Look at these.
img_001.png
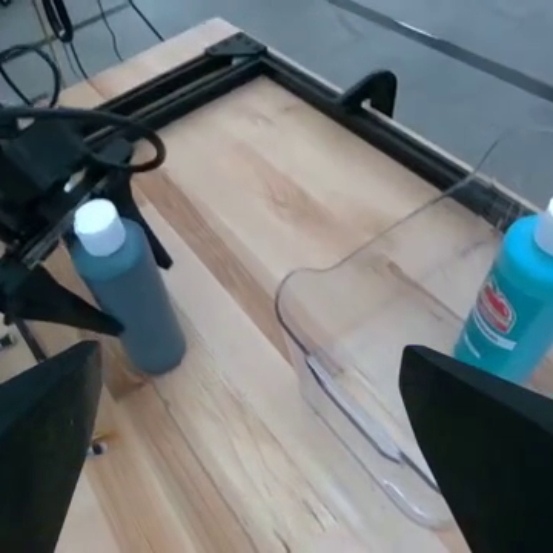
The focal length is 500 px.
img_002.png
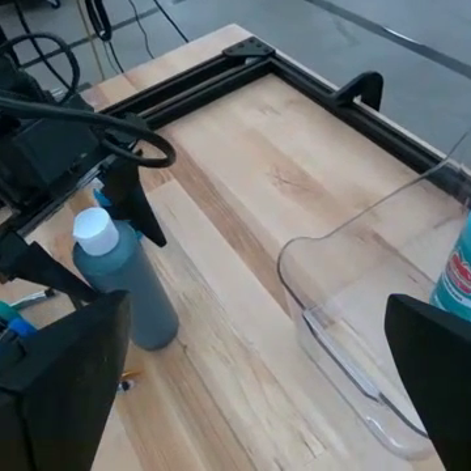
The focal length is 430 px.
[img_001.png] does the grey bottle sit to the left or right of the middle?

left

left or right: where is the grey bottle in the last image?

left

